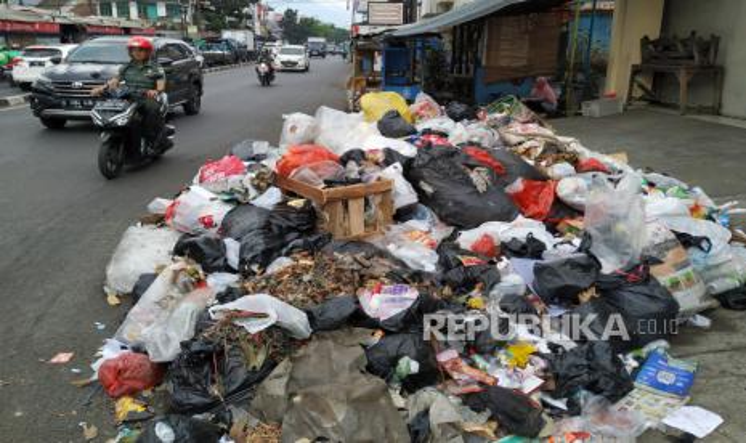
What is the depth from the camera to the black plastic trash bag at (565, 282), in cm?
384.8
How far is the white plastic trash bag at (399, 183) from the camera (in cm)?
511.3
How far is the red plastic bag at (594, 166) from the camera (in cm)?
607.8
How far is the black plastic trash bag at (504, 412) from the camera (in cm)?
292.4
